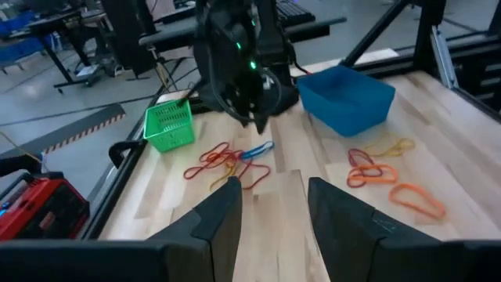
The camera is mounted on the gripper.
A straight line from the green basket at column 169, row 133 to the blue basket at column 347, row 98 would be 42.2 cm long.
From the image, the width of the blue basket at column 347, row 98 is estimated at 20.6 cm.
